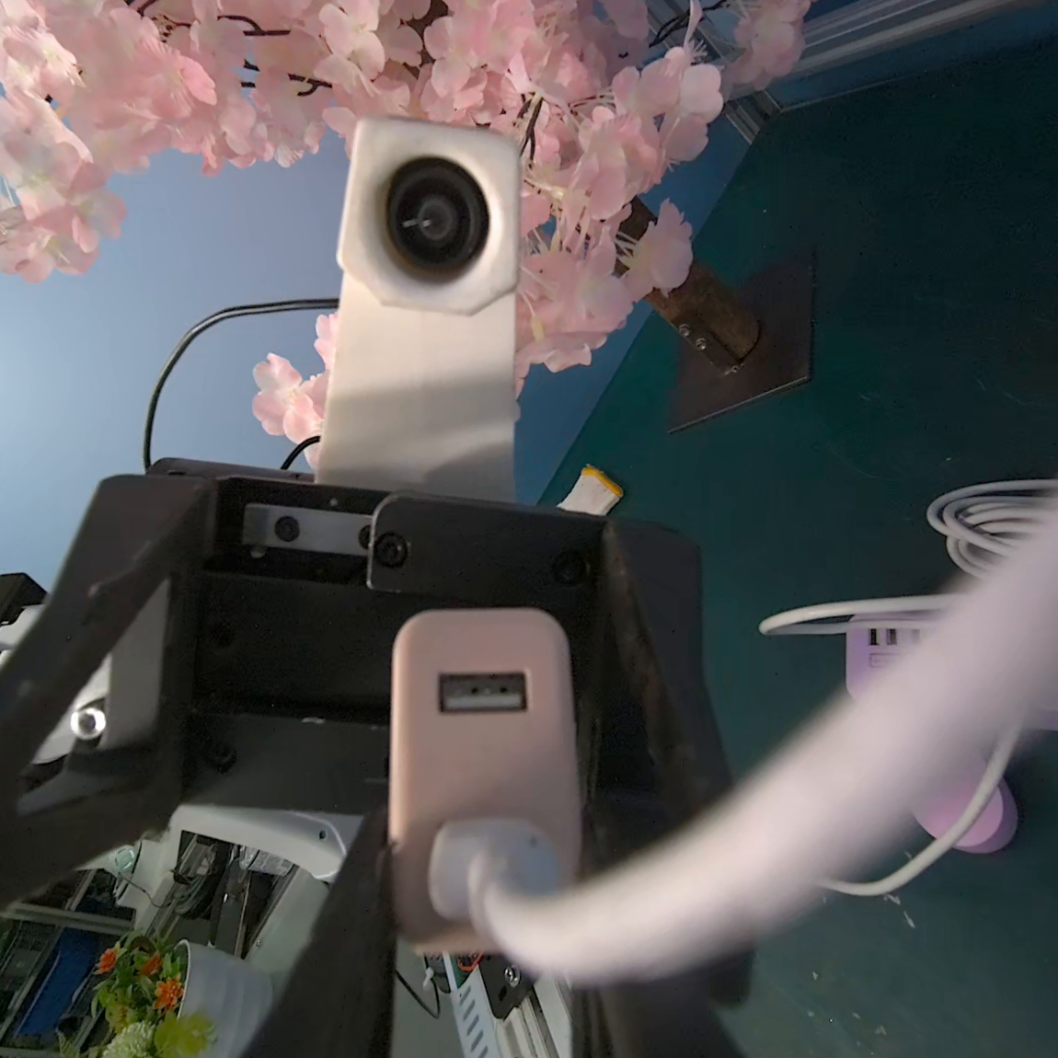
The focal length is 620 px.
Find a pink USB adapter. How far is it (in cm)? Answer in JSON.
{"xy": [483, 707], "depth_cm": 9.0}
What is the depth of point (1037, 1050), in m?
0.258
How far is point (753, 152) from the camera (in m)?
0.702
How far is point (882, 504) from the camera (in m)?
0.409
